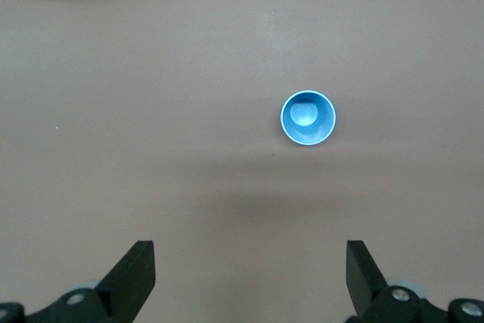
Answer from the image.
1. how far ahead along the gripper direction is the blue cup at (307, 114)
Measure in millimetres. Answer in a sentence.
In the pointing direction, the distance still to close between the jaws and the blue cup at (307, 114) is 416 millimetres.
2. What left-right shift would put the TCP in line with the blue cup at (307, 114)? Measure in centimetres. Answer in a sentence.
The lateral offset of the blue cup at (307, 114) from the gripper fingertips is 7.2 centimetres to the right.
